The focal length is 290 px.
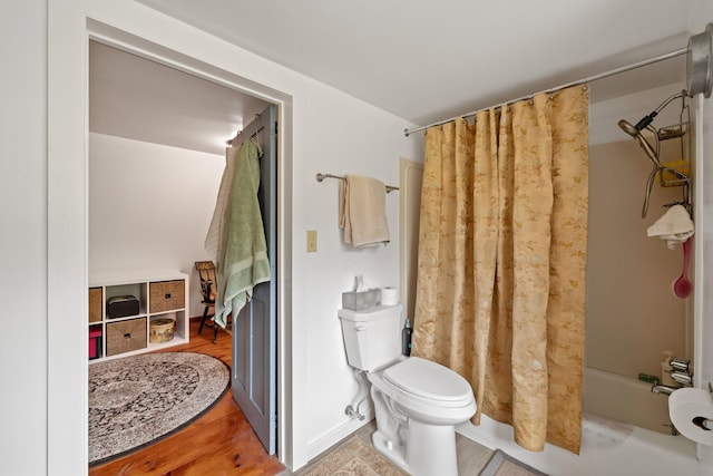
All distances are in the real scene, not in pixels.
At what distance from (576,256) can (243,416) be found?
229 cm

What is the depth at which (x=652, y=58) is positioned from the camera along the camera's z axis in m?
1.29

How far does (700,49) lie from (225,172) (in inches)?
84.5

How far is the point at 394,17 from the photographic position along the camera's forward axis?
3.77 ft

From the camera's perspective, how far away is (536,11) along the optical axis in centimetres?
112

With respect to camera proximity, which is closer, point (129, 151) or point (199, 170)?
point (129, 151)

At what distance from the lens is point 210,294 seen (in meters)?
3.47

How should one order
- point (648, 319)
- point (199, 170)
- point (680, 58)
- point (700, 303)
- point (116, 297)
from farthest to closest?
point (199, 170) > point (116, 297) > point (648, 319) > point (680, 58) > point (700, 303)

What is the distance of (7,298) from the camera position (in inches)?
34.4

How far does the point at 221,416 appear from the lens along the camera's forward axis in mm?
1988

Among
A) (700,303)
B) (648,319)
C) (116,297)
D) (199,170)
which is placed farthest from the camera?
(199,170)

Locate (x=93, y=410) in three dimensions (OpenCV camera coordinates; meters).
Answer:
(-1.80, 1.18, 1.97)

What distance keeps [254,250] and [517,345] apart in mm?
1521

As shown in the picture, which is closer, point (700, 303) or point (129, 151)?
point (700, 303)

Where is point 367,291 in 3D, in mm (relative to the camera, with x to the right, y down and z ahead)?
(68, 343, 1842)

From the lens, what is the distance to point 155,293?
124 inches

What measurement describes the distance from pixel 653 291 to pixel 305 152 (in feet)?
7.23

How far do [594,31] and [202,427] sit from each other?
9.79 ft

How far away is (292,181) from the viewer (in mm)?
1532

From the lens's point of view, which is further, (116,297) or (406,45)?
(116,297)

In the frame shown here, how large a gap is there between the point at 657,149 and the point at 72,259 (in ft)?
9.05

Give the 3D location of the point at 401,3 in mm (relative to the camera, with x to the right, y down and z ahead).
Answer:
(170, -880, 1081)

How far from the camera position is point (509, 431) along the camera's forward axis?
166cm
